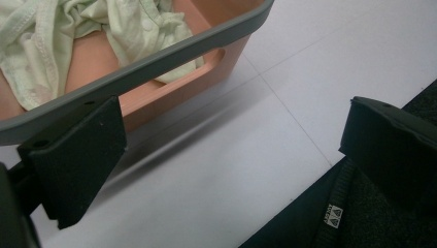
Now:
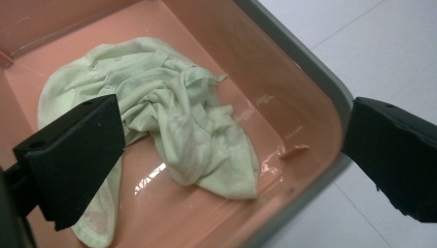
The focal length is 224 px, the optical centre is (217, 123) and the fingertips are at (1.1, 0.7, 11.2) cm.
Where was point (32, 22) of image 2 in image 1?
out of view
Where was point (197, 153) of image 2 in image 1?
[143, 37]
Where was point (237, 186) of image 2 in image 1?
[179, 73]
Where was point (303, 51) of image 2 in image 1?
out of view
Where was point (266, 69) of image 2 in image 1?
out of view
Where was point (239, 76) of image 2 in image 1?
out of view
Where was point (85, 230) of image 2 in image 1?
[28, 101]
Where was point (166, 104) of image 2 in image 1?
out of view
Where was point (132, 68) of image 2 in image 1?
out of view
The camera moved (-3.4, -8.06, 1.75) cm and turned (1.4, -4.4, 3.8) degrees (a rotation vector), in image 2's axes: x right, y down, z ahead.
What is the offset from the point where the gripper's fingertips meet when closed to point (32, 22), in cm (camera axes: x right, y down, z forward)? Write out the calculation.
In image 1: out of view, so can't triangulate
Estimated depth ~ 21.4 cm
Right of the camera ~ -17.9 cm
Down from the camera ~ -9.8 cm
From the fingertips = (right, down, depth) - fingertips = (-17.9, -9.8, 21.4) - (1.1, 0.7, 11.2) = (-19.0, -10.5, 10.2) cm
Between the fingers? no
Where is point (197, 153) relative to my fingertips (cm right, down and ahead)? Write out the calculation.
In image 1: (143, 37)
Lens distortion: small
Without the rotation = (143, 37) rotated by (-1.4, 4.4, -3.8) degrees = (157, 49)
Disparity in y = 49 - 153 = -104 px
Pixels from centre = 49 - 123 = -74 px
Depth = (focal length * move down - pixels from centre * move ahead) / disparity = (224 * (-8.06) - (-74) * 1.75) / (-104) = (-1805.44 - (-129.5)) / (-104) = -1675.94 / (-104) = 16.1 cm
Right of the camera = (x - centre x) * depth / focal length = (197 - 217) * 16.1 / 224 = -1.4 cm
Down from the camera = (y - centre y) * depth / focal length = (153 - 123) * 16.1 / 224 = 2.2 cm
From the fingertips = (right, down, depth) - fingertips = (-1.4, 2.2, 16.1) - (1.1, 0.7, 11.2) = (-2.5, 1.5, 4.9) cm
Between the fingers? no
